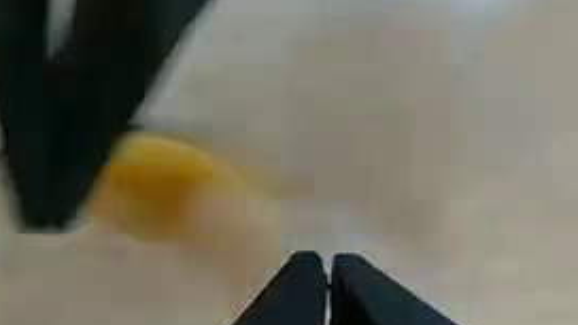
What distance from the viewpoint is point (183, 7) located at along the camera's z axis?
79mm

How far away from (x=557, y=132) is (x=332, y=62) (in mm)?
76

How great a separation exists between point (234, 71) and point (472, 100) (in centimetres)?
7.5

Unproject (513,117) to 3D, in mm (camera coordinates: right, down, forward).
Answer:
(71, -14, 219)

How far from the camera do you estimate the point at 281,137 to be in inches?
8.19

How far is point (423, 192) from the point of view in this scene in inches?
8.31

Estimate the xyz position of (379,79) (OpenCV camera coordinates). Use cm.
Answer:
(2.8, -2.6, 21.5)

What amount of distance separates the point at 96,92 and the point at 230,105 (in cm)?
12.6

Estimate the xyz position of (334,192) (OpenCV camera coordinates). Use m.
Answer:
(0.014, 0.009, 0.207)

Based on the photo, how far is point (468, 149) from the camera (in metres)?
0.21

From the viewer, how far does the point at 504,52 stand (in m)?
0.22

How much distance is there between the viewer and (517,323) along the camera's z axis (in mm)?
205

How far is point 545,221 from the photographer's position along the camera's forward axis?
0.696 ft

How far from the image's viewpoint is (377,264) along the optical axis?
20.5 cm

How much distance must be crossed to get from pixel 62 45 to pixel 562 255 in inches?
6.97

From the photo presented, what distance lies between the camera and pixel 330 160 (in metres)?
0.21

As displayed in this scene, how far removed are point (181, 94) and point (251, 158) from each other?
0.092 ft
